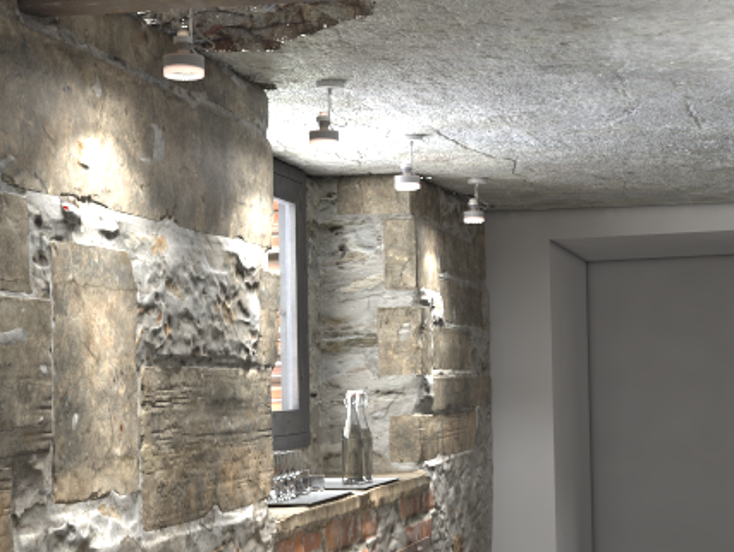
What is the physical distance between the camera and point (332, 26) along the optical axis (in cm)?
326

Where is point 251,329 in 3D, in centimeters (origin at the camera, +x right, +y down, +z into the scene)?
(-27, 13, 373)

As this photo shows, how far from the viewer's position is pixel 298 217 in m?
5.37

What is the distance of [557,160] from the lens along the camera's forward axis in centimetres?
525

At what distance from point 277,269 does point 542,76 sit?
1682mm

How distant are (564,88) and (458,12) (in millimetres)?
869

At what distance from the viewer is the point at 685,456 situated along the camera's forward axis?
7.87 metres

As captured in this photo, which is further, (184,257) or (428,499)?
(428,499)

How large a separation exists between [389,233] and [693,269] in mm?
2904

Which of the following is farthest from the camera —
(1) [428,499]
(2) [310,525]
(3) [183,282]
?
(1) [428,499]

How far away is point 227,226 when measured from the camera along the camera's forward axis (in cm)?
363

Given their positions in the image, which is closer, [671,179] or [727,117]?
[727,117]

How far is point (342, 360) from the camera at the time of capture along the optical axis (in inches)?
219

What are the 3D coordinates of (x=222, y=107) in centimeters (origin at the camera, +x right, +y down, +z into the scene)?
(-33, -39, 363)

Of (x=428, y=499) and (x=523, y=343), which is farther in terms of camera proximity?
(x=523, y=343)

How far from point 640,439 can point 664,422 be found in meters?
0.16

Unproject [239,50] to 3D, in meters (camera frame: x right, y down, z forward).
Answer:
(-0.28, -0.50, 3.51)

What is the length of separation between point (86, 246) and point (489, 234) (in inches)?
160

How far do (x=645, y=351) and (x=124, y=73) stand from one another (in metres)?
5.28

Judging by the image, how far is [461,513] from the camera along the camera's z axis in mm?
6056

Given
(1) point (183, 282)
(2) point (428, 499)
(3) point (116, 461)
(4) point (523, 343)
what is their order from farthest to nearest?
(4) point (523, 343) > (2) point (428, 499) > (1) point (183, 282) > (3) point (116, 461)

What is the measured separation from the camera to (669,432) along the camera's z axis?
311 inches

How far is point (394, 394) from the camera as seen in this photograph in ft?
18.1
